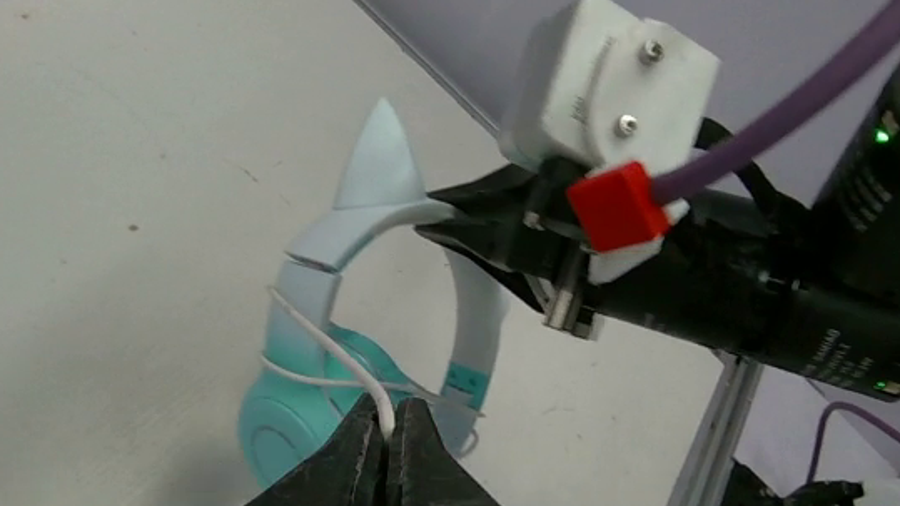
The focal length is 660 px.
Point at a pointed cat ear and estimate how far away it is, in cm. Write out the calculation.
Position in the image: (381, 176)
Endpoints: (373, 111), (380, 204)
Size in pixels = sqrt((380 - 373)^2 + (204 - 111)^2) = 93 px
Real size ≈ 4.1 cm
Distance from the camera = focal length * real size / size in pixels = 660 * 4.1 / 93 = 29.1 cm
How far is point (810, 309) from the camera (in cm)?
21.3
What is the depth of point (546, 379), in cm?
60.3
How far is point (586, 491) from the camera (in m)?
0.57
